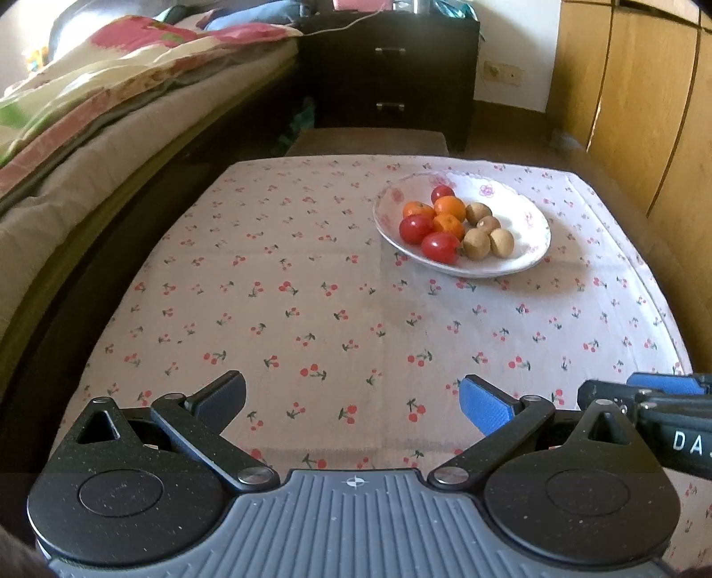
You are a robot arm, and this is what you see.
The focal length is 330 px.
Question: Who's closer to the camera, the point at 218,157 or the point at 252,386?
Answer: the point at 252,386

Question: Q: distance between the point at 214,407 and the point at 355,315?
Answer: approx. 17.4 centimetres

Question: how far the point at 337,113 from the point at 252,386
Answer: approx. 102.7 centimetres

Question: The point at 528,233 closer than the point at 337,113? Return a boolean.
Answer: true

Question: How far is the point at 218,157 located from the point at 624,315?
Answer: approx. 60.0 centimetres

